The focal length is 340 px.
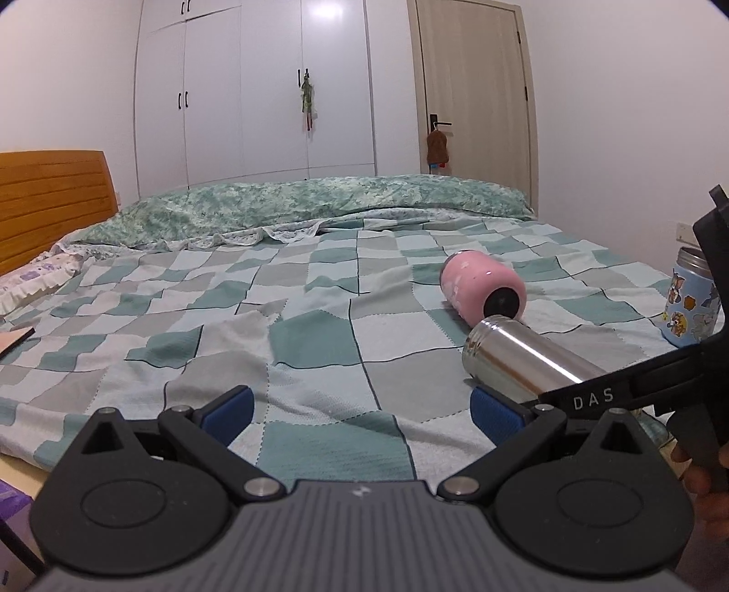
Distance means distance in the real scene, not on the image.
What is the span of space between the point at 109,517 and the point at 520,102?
2.678m

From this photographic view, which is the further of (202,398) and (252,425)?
(202,398)

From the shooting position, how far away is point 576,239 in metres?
0.727

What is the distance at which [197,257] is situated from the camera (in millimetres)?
802

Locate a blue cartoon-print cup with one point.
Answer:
(690, 300)

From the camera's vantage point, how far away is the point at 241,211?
1065 millimetres

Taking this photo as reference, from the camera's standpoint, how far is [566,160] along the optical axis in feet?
5.965

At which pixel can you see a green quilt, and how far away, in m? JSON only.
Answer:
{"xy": [296, 205], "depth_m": 1.036}

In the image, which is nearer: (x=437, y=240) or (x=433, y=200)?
(x=437, y=240)

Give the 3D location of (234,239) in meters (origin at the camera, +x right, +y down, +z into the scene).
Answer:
(-0.375, -0.187, 0.927)

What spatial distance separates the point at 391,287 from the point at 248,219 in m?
0.696

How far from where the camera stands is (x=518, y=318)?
354 mm

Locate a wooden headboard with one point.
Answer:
(49, 200)

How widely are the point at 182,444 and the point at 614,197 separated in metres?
2.112

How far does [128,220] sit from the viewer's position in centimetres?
104.2

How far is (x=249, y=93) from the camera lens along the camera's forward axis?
1.808 meters

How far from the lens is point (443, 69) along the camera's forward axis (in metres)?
1.841

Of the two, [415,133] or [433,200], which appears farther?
[415,133]

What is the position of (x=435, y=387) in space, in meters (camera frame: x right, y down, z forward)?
(0.060, 0.069, 0.273)

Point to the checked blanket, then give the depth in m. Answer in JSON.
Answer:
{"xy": [318, 328], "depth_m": 0.379}

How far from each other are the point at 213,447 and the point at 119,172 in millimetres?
2427
